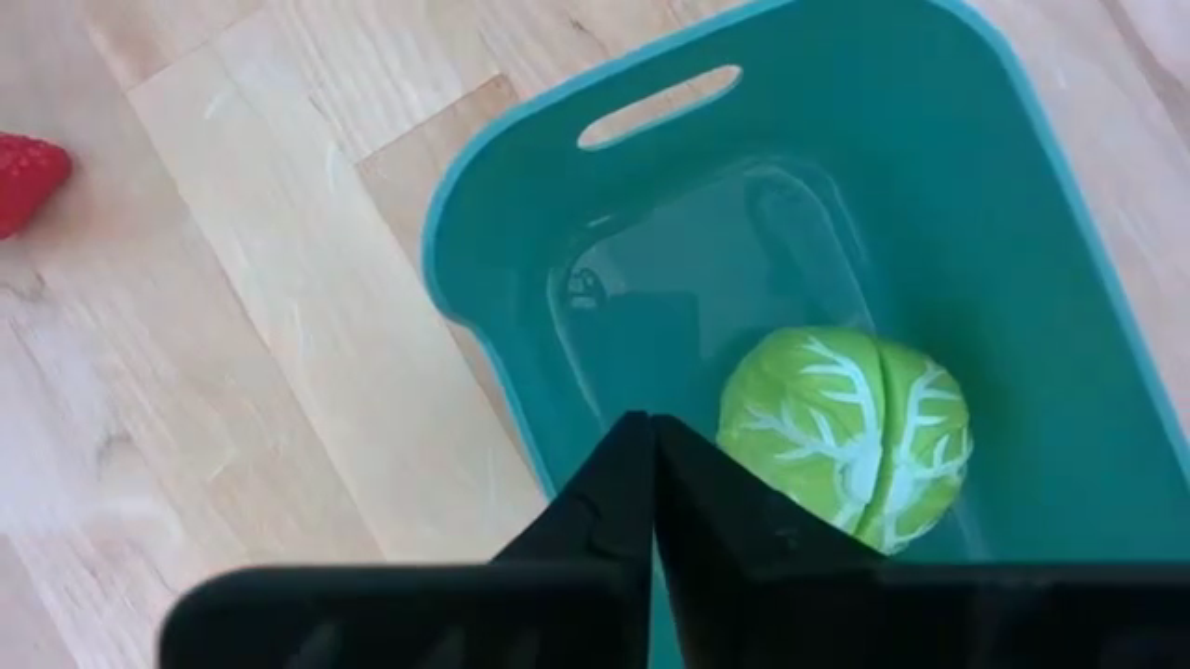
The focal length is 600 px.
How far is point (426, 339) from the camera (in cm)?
16.3
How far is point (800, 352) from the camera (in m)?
0.120
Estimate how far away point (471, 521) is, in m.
0.163
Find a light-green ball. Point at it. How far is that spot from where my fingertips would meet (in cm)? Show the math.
Where the fingertips would meet: pixel (655, 445), depth ~ 11.0 cm
Light-green ball: pixel (850, 435), depth ~ 11.3 cm
Ahead = object depth - fingertip depth = 11.3 - 11.0 = 0.3 cm
Right of the fingertips ~ 3.7 cm
Down from the fingertips ~ -0.1 cm
Distance = sqrt(ahead**2 + right**2 + down**2) = sqrt(0.3**2 + 3.7**2 + (-0.1)**2) = 3.7 cm
